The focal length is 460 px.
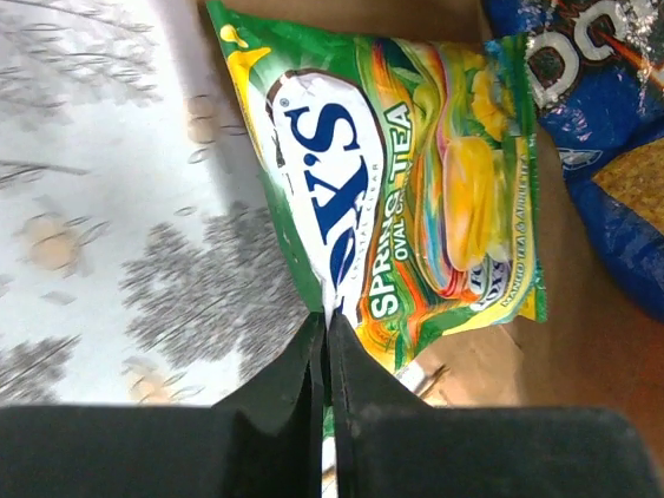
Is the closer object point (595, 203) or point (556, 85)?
point (556, 85)

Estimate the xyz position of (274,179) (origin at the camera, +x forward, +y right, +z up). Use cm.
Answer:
(12.6, -1.6, 1.9)

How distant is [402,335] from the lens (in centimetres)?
16.4

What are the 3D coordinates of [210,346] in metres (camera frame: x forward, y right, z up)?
(0.164, -0.044, -0.035)

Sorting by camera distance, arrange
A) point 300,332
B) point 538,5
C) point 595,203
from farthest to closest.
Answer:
point 595,203 → point 538,5 → point 300,332

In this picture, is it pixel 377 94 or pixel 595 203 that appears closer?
pixel 377 94

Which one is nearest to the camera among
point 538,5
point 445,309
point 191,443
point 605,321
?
point 191,443

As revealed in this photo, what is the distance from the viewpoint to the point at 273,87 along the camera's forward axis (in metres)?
0.127

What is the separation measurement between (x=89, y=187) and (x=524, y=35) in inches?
7.08

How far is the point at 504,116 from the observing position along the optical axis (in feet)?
0.624

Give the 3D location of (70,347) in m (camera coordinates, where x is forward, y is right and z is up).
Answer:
(0.141, -0.081, -0.031)

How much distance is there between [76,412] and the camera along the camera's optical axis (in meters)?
0.034

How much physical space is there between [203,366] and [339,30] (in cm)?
13.9

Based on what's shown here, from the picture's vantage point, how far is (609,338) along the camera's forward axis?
298mm

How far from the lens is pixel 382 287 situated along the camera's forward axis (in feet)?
0.501

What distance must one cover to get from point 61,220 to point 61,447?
0.125 m

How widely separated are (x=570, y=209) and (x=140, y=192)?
0.237 m

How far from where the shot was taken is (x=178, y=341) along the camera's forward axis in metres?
0.158

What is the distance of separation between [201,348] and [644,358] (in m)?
0.278

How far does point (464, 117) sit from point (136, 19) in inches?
4.64

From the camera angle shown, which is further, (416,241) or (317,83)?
(416,241)

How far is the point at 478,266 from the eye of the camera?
0.181 metres

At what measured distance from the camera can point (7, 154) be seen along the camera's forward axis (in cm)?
13.1
